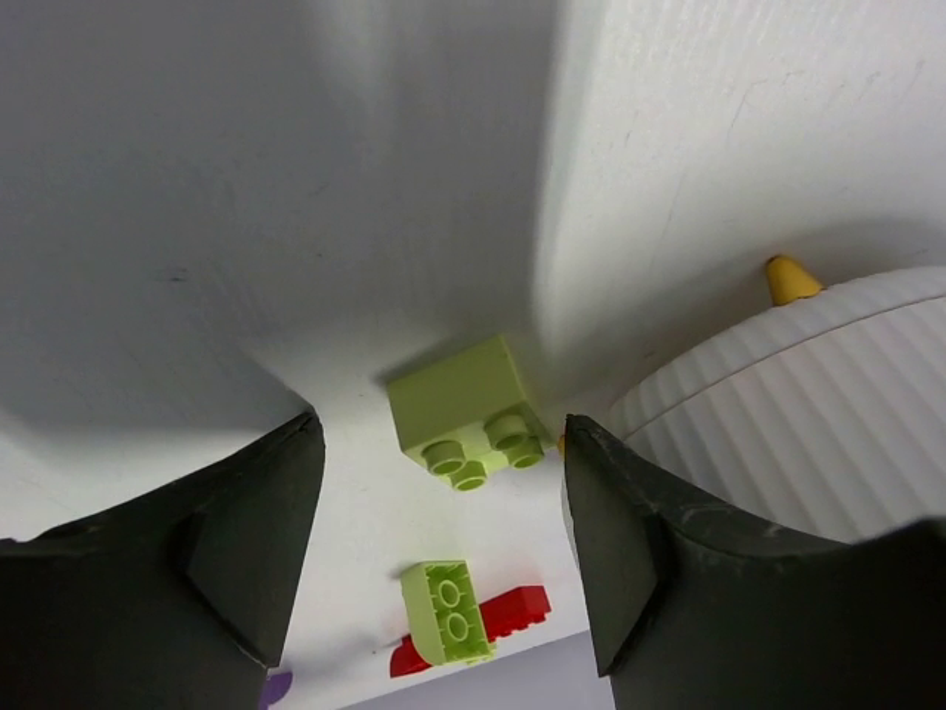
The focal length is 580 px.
In a top-bottom mirrored copy of this photo, which side shows the dish at (x=784, y=400), left or right?
A. left
B. right
B. right
Would nudging the camera rightward bring the dish at (x=784, y=400) closer to the middle of the view?
A. yes
B. no
A. yes
If the camera were focused on the lime-green lego at (x=466, y=407), would switching to the red lego at (x=512, y=608) mean focusing nearer?
A. no
B. yes
A. no
